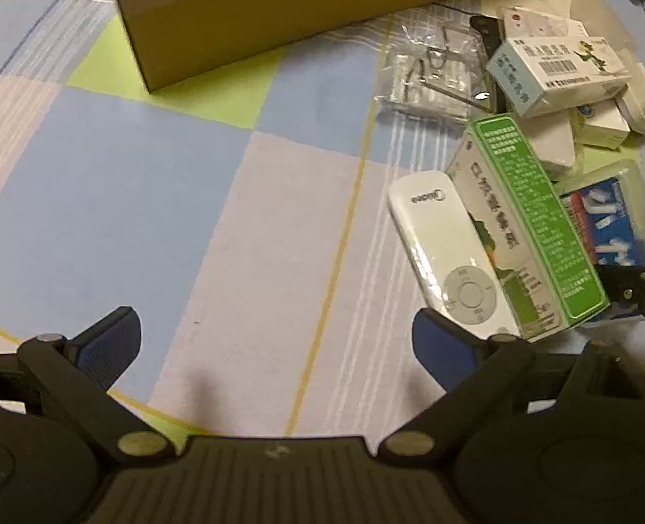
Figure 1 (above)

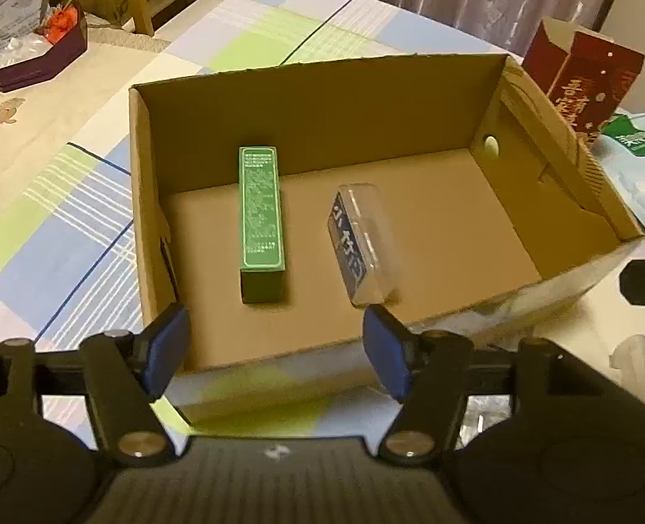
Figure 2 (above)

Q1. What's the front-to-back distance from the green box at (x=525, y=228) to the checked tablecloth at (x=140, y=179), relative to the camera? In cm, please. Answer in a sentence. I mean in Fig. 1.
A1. The checked tablecloth at (x=140, y=179) is 4.6 cm farther back.

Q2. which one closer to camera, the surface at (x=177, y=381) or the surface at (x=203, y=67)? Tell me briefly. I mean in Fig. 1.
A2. Looks like the surface at (x=177, y=381).

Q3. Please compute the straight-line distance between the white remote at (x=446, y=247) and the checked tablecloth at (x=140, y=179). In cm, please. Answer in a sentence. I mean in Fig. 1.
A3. It comes to 17.9 cm.

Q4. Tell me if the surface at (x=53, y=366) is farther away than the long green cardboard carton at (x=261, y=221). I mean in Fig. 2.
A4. No

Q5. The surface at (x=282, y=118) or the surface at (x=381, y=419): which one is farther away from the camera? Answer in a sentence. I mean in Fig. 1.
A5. That would be the surface at (x=282, y=118).

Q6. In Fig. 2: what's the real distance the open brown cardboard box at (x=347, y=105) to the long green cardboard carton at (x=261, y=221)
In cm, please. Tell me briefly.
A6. About 12.7 cm, straight-line.

